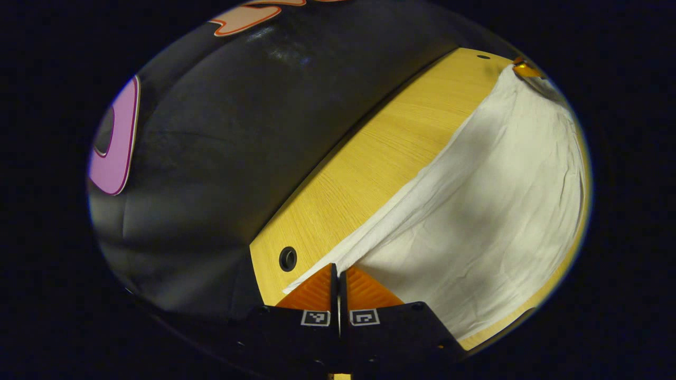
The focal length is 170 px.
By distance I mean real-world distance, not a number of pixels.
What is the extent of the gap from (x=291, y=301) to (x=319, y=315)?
0.026m

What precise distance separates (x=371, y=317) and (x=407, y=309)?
0.019 metres

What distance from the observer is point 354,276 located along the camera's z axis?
10.9cm

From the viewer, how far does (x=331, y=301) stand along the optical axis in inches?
3.08

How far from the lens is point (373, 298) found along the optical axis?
79 mm

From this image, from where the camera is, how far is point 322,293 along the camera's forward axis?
8.8 cm

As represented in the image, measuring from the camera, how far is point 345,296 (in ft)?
0.274

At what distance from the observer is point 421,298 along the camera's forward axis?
11.0 cm

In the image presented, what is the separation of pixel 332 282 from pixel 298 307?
0.118 ft

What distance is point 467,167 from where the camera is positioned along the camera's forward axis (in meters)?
0.132

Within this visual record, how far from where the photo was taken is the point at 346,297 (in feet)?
0.269

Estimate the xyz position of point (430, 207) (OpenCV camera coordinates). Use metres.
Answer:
(0.089, 0.015, 0.144)

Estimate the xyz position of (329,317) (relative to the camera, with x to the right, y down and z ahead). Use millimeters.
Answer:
(-4, 65, 58)

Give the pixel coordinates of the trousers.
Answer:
[491,211]
